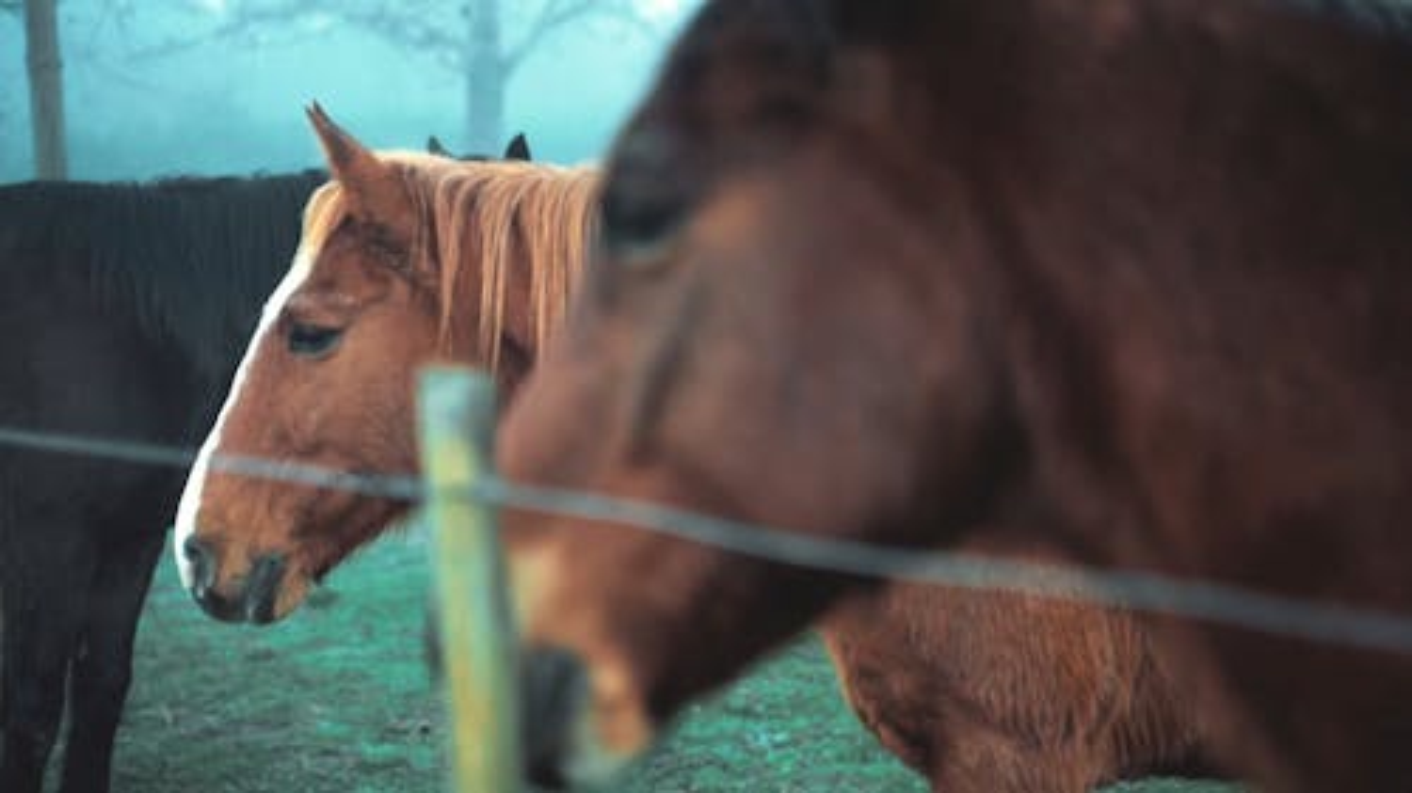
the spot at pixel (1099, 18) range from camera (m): 1.5
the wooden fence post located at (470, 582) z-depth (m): 1.5
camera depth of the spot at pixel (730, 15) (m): 1.5
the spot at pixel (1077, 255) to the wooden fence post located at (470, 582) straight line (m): 0.5
